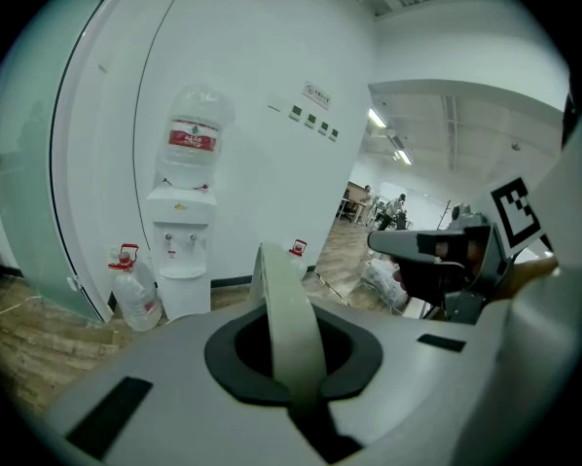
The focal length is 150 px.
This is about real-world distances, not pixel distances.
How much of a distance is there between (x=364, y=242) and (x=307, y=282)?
2.347 m

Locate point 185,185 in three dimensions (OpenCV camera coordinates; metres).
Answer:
(-0.430, -0.193, 0.504)

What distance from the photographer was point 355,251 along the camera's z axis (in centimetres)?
258.5

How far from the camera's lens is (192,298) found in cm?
68.2

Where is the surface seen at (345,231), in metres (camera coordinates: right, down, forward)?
(1.348, -0.045, 3.543)

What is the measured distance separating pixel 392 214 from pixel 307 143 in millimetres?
2896

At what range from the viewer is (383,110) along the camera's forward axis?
231.8cm

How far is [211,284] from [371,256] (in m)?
2.636

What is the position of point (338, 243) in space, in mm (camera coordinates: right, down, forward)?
(881, 202, 2670)

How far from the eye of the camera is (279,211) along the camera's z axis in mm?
1033

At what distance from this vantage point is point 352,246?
2.747 m

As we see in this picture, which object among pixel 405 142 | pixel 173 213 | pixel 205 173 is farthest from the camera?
pixel 405 142

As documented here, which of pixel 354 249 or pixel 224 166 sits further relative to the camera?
pixel 354 249

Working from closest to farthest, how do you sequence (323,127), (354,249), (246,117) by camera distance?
(246,117)
(323,127)
(354,249)

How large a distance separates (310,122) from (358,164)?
3.871 m

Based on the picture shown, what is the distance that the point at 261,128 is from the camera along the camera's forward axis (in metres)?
0.698

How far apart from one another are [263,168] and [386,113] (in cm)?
358.0

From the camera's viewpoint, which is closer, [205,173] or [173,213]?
[173,213]

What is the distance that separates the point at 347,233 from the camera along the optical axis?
3.435 meters

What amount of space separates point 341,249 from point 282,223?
5.567 ft

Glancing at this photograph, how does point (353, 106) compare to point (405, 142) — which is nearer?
point (353, 106)

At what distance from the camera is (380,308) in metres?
1.339

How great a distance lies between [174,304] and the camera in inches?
25.09
